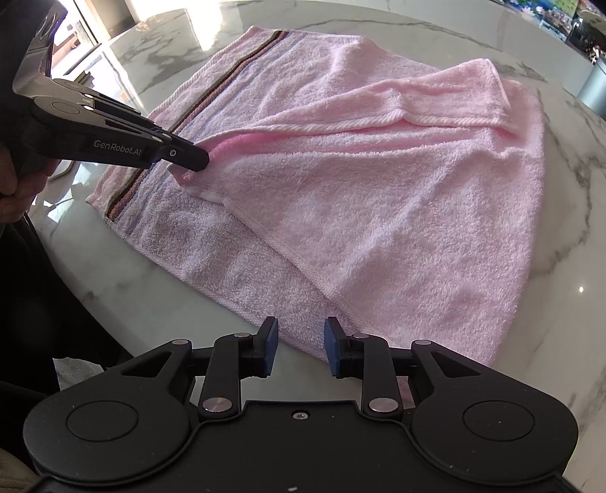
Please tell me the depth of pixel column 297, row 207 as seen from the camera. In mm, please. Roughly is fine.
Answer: About 193 millimetres
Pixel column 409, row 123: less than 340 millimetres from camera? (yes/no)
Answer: Yes
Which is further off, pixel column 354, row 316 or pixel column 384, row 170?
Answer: Pixel column 384, row 170
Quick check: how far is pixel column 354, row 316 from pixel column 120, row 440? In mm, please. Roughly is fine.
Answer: About 126 millimetres
